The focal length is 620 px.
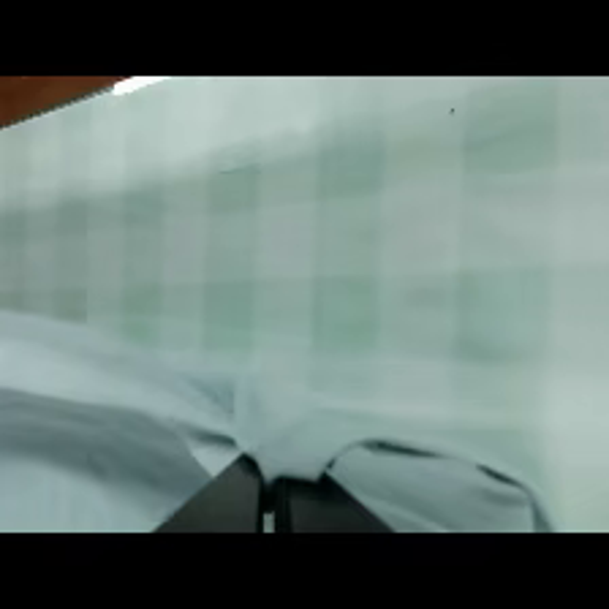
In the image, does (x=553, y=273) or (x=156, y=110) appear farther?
(x=156, y=110)

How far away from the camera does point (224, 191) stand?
1.205ft

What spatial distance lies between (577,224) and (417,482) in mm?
129

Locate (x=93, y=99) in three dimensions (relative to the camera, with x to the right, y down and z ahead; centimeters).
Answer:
(-12.2, -17.1, 44.5)

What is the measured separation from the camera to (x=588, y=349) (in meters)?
0.243

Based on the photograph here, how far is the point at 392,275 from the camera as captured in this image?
0.297 meters

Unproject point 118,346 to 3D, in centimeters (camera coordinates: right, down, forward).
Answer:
(-9.9, 0.5, 42.3)

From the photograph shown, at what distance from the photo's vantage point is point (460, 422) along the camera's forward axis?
0.275 meters

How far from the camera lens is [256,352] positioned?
349 mm

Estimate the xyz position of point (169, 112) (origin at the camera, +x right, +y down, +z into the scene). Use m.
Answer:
(-0.060, -0.144, 0.397)

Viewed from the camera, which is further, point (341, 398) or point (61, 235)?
point (61, 235)

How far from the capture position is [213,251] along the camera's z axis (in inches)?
14.61

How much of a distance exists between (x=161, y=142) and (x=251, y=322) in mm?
140

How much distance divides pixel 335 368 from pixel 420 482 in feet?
0.225

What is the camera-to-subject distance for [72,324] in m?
0.457

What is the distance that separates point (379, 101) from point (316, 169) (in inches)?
1.77

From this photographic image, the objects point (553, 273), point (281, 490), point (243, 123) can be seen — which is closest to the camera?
point (281, 490)

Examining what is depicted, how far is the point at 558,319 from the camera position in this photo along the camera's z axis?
0.821 ft

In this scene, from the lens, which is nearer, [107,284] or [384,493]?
[384,493]

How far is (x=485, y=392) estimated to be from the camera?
0.266 meters

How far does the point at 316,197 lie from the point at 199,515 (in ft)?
0.735

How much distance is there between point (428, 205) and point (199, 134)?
0.162 metres

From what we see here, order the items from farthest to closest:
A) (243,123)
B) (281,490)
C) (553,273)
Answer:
1. (243,123)
2. (553,273)
3. (281,490)
